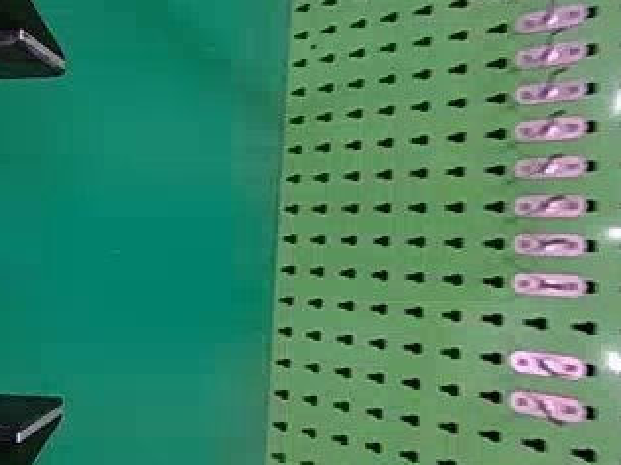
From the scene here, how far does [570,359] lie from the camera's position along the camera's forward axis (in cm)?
54.1

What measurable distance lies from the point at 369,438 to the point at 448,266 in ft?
0.89

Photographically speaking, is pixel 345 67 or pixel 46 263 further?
pixel 345 67

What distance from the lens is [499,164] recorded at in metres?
0.60

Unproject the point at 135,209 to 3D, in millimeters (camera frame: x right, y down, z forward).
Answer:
(-184, -24, 432)

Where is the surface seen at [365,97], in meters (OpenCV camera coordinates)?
(0.084, -0.211, 0.675)

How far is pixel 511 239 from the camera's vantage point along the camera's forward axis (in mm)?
580

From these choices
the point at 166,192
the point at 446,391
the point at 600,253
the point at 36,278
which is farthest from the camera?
the point at 446,391

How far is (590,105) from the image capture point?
56.3 centimetres

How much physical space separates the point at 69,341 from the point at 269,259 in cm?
35.9

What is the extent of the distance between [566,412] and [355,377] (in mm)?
262

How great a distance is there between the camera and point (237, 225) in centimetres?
60.4

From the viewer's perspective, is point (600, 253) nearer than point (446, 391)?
Yes

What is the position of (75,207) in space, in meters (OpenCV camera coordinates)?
(-0.213, -0.022, 0.368)

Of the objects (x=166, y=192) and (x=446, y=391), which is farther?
(x=446, y=391)

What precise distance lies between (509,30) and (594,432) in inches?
20.60

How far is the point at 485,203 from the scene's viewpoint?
0.60 m

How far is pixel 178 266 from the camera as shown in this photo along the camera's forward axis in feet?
1.62

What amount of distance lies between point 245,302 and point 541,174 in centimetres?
43.5

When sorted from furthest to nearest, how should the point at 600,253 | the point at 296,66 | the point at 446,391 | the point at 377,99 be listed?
1. the point at 296,66
2. the point at 377,99
3. the point at 446,391
4. the point at 600,253

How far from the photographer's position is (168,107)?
47.6 cm

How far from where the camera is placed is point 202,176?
53.1 centimetres

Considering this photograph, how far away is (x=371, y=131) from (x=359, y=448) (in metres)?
0.47
